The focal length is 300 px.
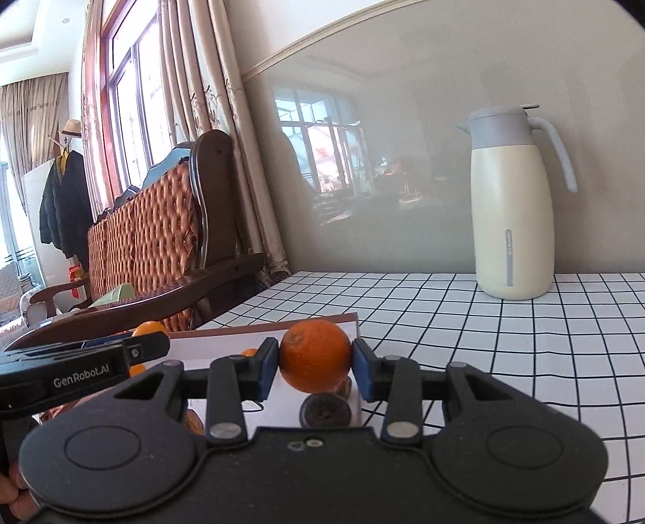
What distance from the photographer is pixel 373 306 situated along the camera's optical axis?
1.533ft

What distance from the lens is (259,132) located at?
0.72 m

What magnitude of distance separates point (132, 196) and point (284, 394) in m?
1.17

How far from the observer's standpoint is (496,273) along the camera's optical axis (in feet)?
1.22

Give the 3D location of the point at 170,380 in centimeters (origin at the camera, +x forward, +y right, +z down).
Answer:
(7.6, -4.2, 3.1)

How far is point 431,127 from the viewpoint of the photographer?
47.9 centimetres

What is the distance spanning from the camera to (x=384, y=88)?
19.73 inches

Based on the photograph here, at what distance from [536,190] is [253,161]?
62.9 centimetres

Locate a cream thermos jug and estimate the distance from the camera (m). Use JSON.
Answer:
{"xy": [512, 217], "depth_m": 0.333}

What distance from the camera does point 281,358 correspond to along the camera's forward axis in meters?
0.13

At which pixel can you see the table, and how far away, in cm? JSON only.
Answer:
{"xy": [503, 322], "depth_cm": 32.5}

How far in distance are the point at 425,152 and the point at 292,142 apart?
325mm

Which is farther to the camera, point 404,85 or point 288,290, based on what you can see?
point 288,290

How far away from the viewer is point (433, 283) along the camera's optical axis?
0.50m

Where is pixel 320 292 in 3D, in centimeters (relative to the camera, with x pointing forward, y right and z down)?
(58.1, 0.9, 3.6)

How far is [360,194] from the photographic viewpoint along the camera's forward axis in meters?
0.62

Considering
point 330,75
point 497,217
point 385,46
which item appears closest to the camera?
point 497,217

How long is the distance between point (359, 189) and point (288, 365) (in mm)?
548

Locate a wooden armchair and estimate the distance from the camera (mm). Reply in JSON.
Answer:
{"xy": [161, 250], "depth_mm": 780}

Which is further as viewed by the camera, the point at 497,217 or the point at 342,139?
the point at 342,139
